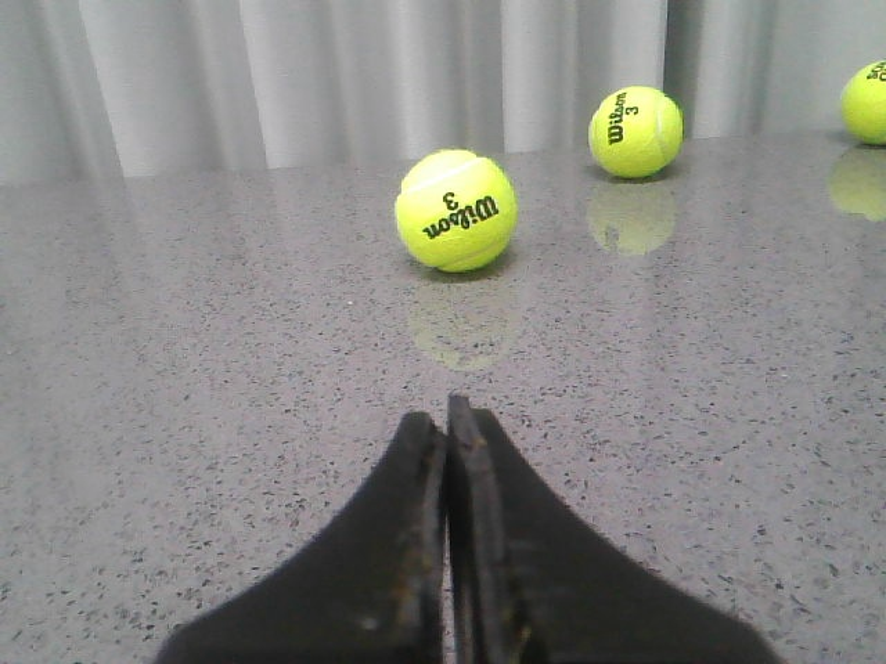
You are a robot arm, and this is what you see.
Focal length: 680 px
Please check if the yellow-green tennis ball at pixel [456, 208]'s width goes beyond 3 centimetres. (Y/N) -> Y.
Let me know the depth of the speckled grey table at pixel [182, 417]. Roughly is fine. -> I'd estimate 27 centimetres.
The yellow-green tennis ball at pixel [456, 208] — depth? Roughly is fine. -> About 35 centimetres.
